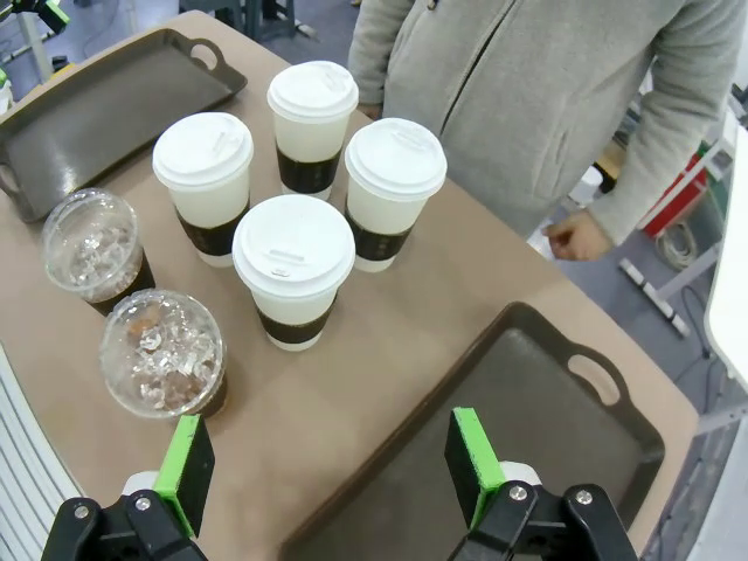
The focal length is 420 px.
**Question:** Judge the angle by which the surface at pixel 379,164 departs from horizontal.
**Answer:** 8°

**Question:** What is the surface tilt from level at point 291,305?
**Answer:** 83°

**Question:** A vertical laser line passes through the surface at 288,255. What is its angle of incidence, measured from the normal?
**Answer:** 1°

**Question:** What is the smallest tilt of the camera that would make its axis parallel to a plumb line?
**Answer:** 29°

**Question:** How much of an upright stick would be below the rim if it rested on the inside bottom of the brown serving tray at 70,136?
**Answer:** 22 mm

